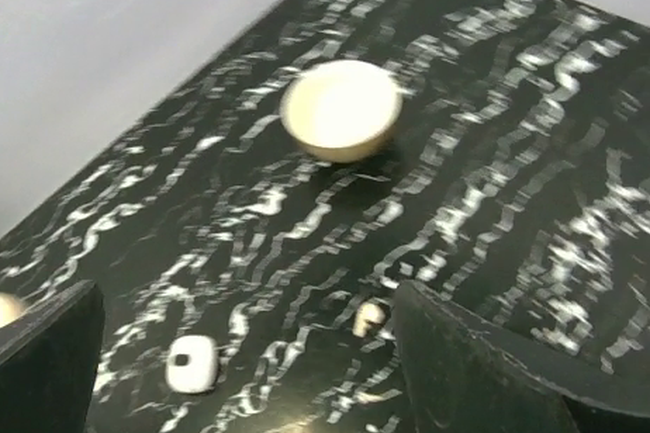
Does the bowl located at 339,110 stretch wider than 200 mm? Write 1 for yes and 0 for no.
0
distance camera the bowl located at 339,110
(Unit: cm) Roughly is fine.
60
